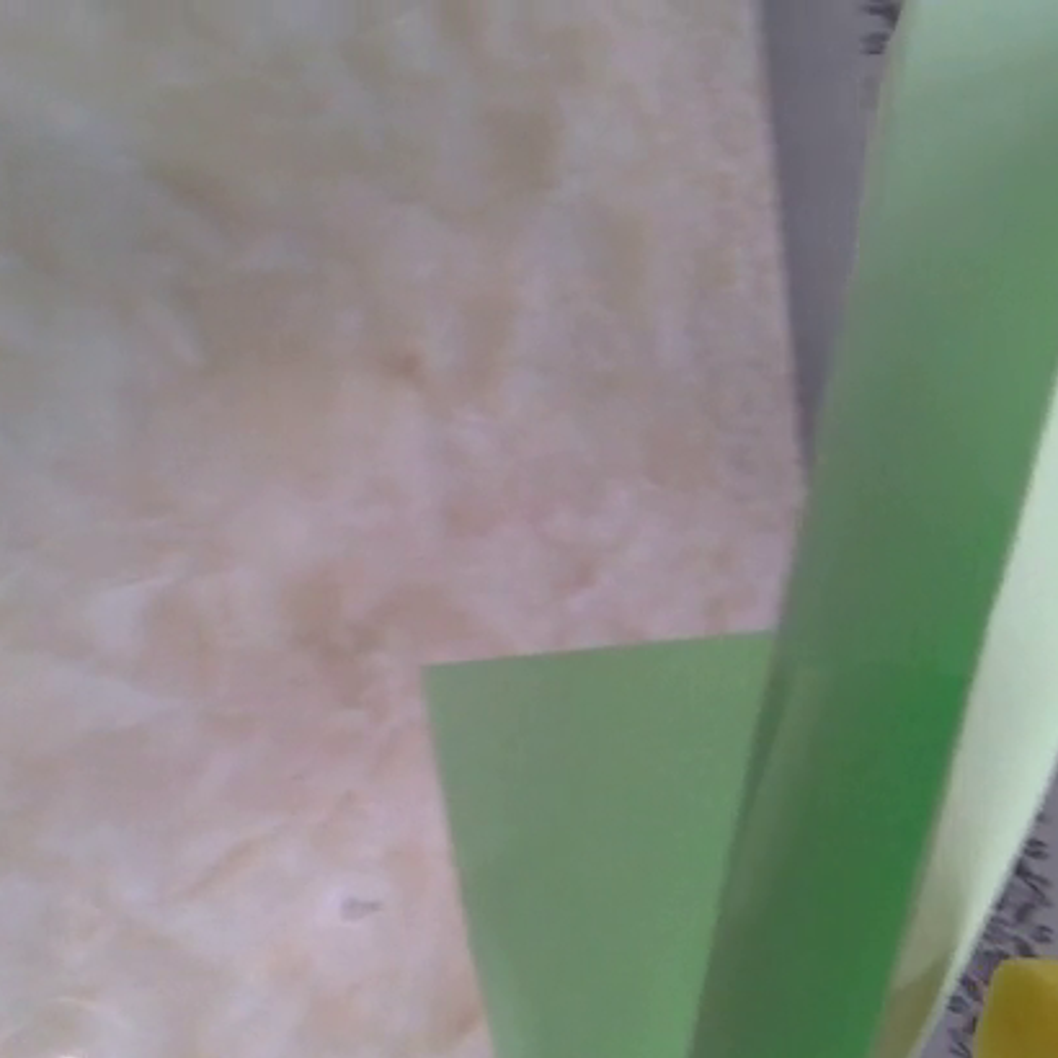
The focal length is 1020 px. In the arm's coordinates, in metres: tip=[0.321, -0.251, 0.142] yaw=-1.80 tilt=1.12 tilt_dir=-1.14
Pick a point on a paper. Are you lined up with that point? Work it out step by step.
Paper: pixel (999, 496)
Spot straight below the gripper: (479, 998)
Error right in the picture ~ -0.011 m (as if seen from straight overhead; perspective puts the point's pixel right of the landing spot)
Error up in the picture ~ 0.038 m
Picture right, in the arm's axes = (cos(yaw), sin(yaw)) = (cos(-1.80), sin(-1.80)) = (-0.227, -0.974)
Picture up, in the arm's axes = (-sin(yaw), cos(yaw)) = (0.974, -0.227)
Move = error right * picture right + error up * picture up = -0.011 * (-0.227, -0.974) + 0.038 * (0.974, -0.227) = (0.040, 0.002) m
New position = tip + move = (0.321, -0.251) + (0.040, 0.002) = (0.361, -0.249) m
Distance to move = sqrt(0.040**2 + 0.002**2) = 0.040 m
Lined up (within 0.02 m)? 0.040 >= 0.02, so no
